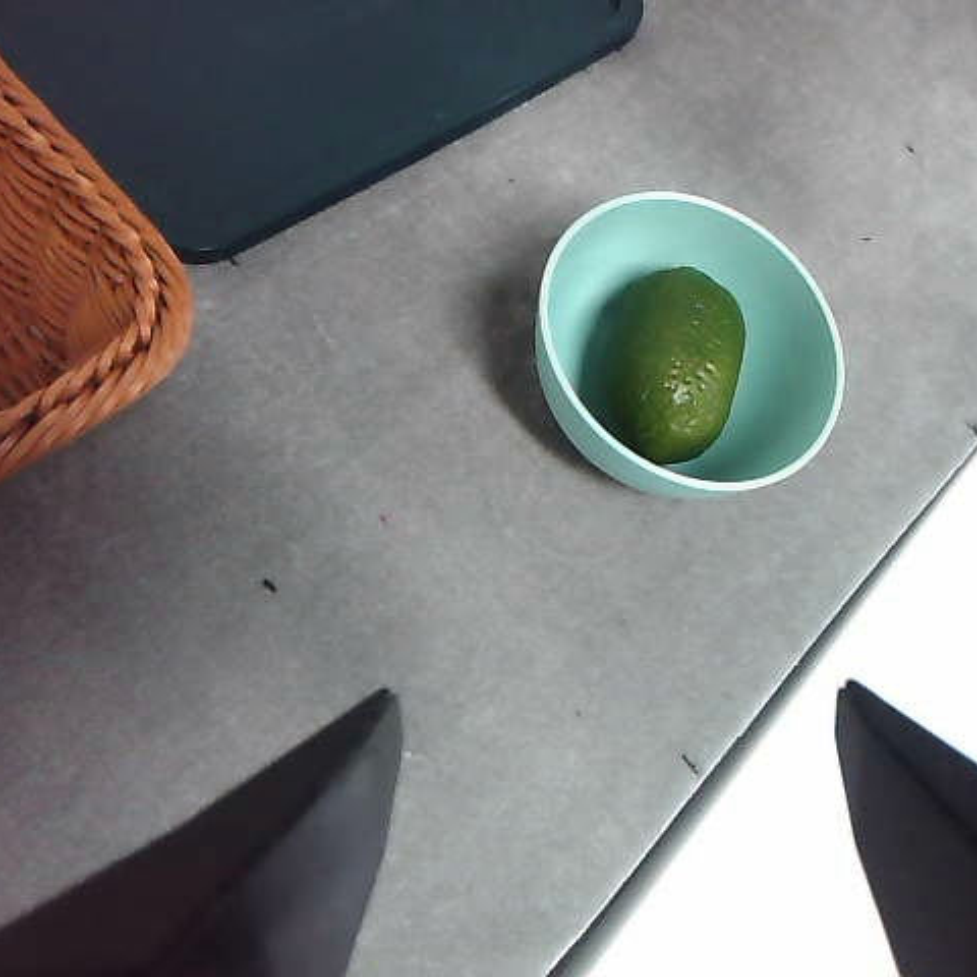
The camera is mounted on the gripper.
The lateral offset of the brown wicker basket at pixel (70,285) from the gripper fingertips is 7in left.
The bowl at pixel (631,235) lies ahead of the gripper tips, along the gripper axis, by 11in.
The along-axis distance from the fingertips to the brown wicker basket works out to 7in.
